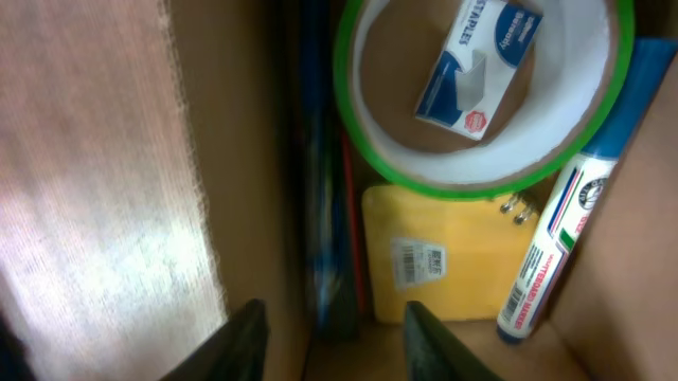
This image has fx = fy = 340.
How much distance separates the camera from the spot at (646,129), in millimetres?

Approximately 115 mm.

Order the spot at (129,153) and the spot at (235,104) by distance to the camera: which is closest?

The spot at (235,104).

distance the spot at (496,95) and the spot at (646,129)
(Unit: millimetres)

Approximately 50 mm.

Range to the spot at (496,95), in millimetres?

Approximately 140 mm.

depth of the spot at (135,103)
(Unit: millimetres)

Approximately 176 mm.

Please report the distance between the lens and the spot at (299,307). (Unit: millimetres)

Approximately 154 mm.

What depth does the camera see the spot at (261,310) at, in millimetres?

Approximately 88 mm.

